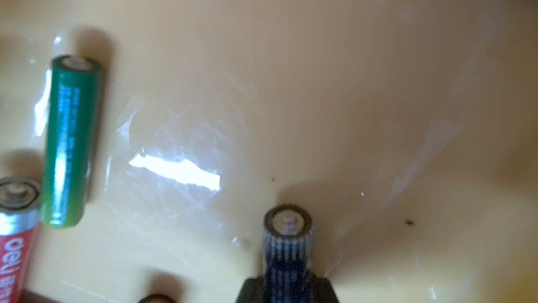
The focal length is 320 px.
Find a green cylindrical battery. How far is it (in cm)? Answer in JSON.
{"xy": [77, 73], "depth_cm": 7.0}
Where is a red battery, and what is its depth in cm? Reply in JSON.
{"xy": [10, 198], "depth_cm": 8.3}
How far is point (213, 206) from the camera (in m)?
0.089
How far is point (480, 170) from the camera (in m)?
0.083
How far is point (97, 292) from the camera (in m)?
0.102
